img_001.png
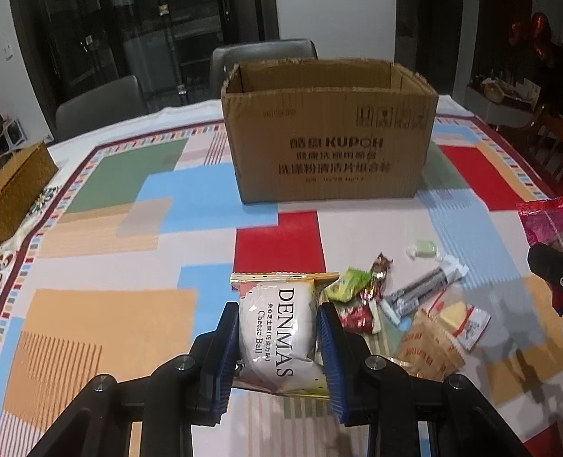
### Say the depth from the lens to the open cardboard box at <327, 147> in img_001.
29.2 centimetres.

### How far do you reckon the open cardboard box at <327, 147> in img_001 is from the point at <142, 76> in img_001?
156.4 centimetres.

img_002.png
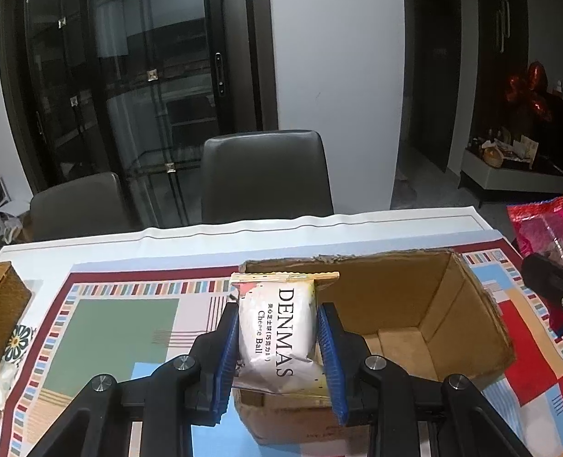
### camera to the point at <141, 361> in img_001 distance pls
22.0 centimetres.

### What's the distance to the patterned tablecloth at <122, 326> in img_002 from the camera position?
37.7 centimetres.

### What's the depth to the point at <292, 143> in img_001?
28.9 centimetres.

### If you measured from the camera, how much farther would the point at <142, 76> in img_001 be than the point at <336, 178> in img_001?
100.0 centimetres.

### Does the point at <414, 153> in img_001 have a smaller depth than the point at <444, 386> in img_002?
No.

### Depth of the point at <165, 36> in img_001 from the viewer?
116.5 centimetres.

